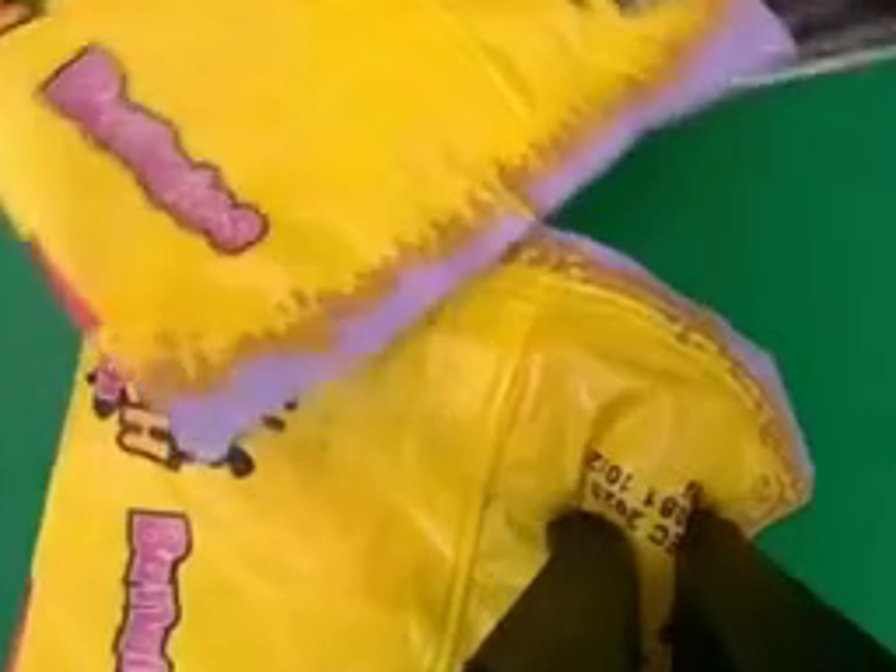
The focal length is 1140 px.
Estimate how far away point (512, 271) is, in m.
0.108
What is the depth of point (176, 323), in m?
0.098
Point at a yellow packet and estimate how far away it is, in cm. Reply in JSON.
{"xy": [274, 582], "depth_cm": 11.3}
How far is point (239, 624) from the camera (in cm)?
11.4
